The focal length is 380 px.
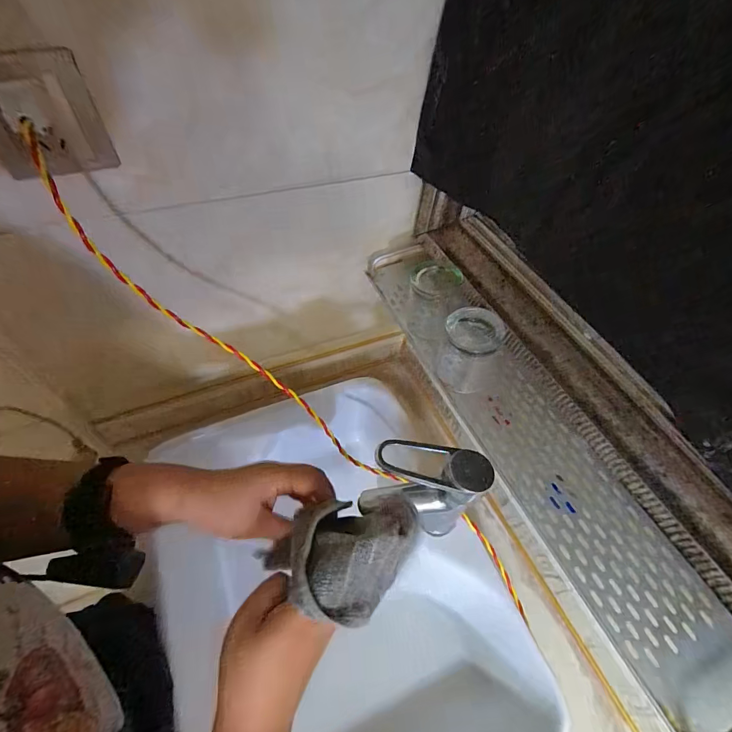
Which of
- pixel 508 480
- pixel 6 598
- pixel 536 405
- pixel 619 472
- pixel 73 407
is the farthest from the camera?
pixel 73 407

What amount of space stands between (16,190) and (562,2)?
508 millimetres

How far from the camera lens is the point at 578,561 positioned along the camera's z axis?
35.5 centimetres

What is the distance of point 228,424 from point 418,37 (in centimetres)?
50.1

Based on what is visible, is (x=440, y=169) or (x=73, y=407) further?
(x=73, y=407)

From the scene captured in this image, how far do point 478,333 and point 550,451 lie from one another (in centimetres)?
15.0

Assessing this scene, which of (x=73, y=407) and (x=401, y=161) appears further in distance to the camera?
(x=73, y=407)

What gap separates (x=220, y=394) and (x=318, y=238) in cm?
32.0

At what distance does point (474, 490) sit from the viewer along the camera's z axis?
13.56 inches

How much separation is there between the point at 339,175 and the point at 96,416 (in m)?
0.49

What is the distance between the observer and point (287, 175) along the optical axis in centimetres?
42.1

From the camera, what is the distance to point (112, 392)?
0.57 meters

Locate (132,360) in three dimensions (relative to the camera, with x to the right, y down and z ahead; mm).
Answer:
(-344, -8, 560)

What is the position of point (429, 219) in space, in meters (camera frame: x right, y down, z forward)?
(0.086, -0.201, 0.521)

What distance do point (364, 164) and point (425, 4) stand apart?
154mm

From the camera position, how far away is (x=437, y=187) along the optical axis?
0.49m

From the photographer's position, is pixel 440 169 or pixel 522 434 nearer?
pixel 522 434

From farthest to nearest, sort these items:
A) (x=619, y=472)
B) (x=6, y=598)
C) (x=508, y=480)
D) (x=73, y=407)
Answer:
(x=73, y=407) → (x=508, y=480) → (x=619, y=472) → (x=6, y=598)

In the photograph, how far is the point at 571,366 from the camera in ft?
1.30

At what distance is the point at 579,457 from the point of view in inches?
16.25

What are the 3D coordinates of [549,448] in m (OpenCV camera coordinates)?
(0.202, 0.090, 0.419)

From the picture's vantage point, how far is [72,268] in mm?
436

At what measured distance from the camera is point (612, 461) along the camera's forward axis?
0.36 meters
